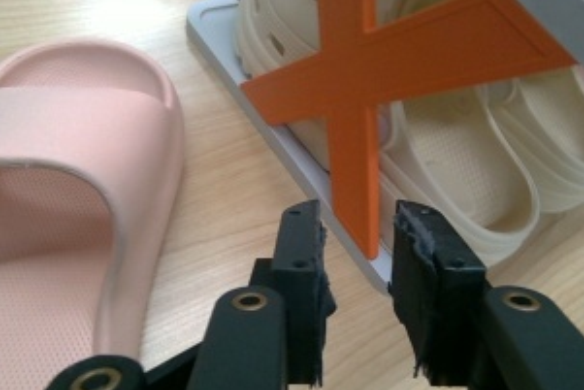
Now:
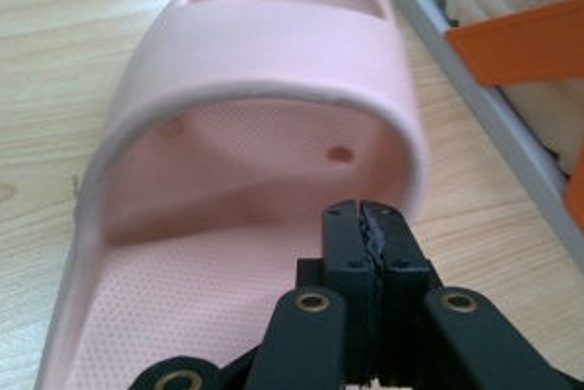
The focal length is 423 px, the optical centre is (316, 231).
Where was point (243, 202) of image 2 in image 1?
[48, 237]
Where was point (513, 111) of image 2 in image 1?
[297, 143]
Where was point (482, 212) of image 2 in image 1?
[269, 225]
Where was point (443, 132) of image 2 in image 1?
[241, 164]
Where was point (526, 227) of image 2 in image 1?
hidden
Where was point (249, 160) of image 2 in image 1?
[55, 203]
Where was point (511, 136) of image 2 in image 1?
[294, 163]
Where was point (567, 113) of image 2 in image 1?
[324, 142]
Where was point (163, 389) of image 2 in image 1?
on the gripper
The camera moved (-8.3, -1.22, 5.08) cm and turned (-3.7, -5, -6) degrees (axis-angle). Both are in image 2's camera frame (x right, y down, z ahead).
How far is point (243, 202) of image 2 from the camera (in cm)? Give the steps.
In image 1: (48, 237)
Lens distortion: small
Corrected for the turn = (48, 237) rotated by (3.7, 5, 6) degrees = (99, 185)
Parallax in x = 99 − 243 = -144 px
Pixels from centre = 99 − 316 = -217 px
Depth = (focal length × move right − pixels from centre × move ahead) / parallax = (423 × (-8.3) − (-217) × 5.08) / (-144) = (-3510.9 − (-1102.36)) / (-144) = -2408.54 / (-144) = 16.7 cm
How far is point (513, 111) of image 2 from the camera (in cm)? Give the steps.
In image 1: (297, 143)
Lens distortion: small
Corrected for the turn = (297, 143) rotated by (3.7, 5, 6) degrees = (345, 114)
Parallax in x = 345 − 513 = -168 px
Pixels from centre = 345 − 316 = 29 px
Depth = (focal length × move right − pixels from centre × move ahead) / parallax = (423 × (-8.3) − 29 × 5.08) / (-168) = (-3510.9 − 147.32) / (-168) = -3658.22 / (-168) = 21.8 cm
